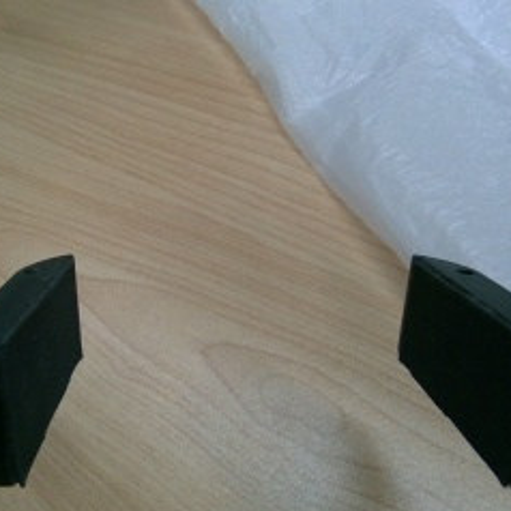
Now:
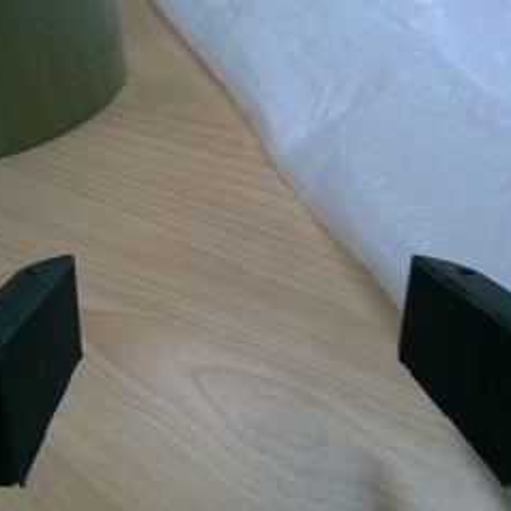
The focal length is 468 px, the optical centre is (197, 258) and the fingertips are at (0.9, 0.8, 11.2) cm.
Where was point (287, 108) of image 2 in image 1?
[301, 73]
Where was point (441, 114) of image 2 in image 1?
[466, 89]
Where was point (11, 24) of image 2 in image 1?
out of view
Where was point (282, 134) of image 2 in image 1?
[296, 100]
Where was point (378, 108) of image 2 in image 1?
[401, 78]
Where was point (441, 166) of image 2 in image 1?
[468, 142]
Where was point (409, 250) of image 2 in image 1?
[437, 230]
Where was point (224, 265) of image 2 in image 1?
[235, 235]
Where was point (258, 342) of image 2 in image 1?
[274, 319]
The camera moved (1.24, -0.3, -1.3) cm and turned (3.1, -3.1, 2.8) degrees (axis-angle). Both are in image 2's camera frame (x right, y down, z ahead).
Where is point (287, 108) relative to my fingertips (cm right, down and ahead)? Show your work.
In image 1: (301, 73)
Lens distortion: small
Corrected for the turn = (301, 73) rotated by (-3.1, 3.1, -2.8) degrees = (317, 94)
Disparity in x = 317 - 287 = 30 px
Pixels from centre = 317 - 197 = 120 px
Depth = (focal length * move right - pixels from centre * move ahead) / disparity = (468 * 1.24 - 120 * (-1.3)) / 30 = (580.32 - (-156)) / 30 = 736.32 / 30 = 24.5 cm
Right of the camera = (x - centre x) * depth / focal length = (287 - 197) * 24.5 / 468 = 4.7 cm
Down from the camera = (y - centre y) * depth / focal length = (108 - 258) * 24.5 / 468 = -7.9 cm
Offset = (right, down, depth) - fingertips = (4.7, -7.9, 24.5) - (0.9, 0.8, 11.2) = (3.8, -8.7, 13.3) cm
If I closed now, would that point be between the fingertips? no
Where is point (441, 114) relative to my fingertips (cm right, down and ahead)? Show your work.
In image 1: (466, 89)
Lens distortion: small
Corrected for the turn = (466, 89) rotated by (-3.1, 3.1, -2.8) degrees = (487, 98)
Disparity in x = 487 - 441 = 46 px
Pixels from centre = 487 - 197 = 290 px
Depth = (focal length * move right - pixels from centre * move ahead) / disparity = (468 * 1.24 - 290 * (-1.3)) / 46 = (580.32 - (-377)) / 46 = 957.32 / 46 = 20.8 cm
Right of the camera = (x - centre x) * depth / focal length = (441 - 197) * 20.8 / 468 = 10.8 cm
Down from the camera = (y - centre y) * depth / focal length = (114 - 258) * 20.8 / 468 = -6.4 cm
Offset = (right, down, depth) - fingertips = (10.8, -6.4, 20.8) - (0.9, 0.8, 11.2) = (9.9, -7.2, 9.6) cm
If I closed now, would that point be between the fingertips? no
